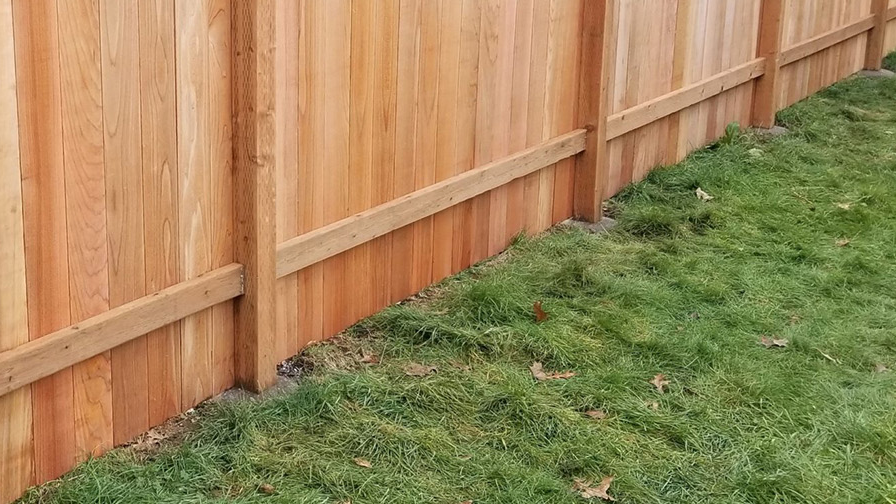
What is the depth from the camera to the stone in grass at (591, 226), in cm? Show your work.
Edge pixels: (562, 224), (614, 218)
Physical size across the line of sight: about 25.9 cm
Size in pixels = sqrt((614 - 562)^2 + (224 - 218)^2) = 52 px
Focal length: about 1220 px
Depth = focal length * physical size / size in pixels = 1220 * 25.9 / 52 = 607.7 cm
